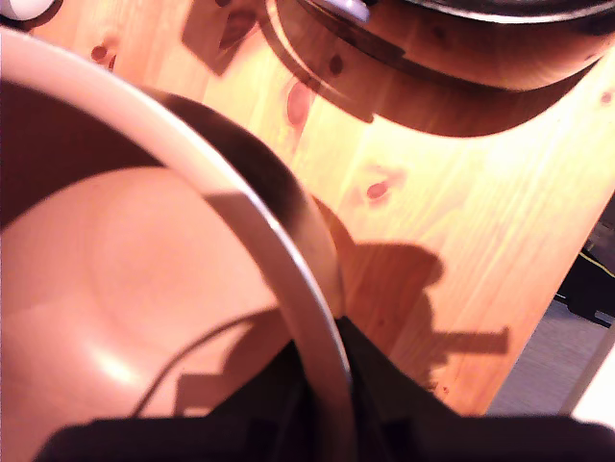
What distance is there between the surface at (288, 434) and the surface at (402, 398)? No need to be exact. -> 2 cm
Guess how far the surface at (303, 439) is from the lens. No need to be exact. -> 10 cm
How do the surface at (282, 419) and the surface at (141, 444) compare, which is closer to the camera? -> the surface at (141, 444)
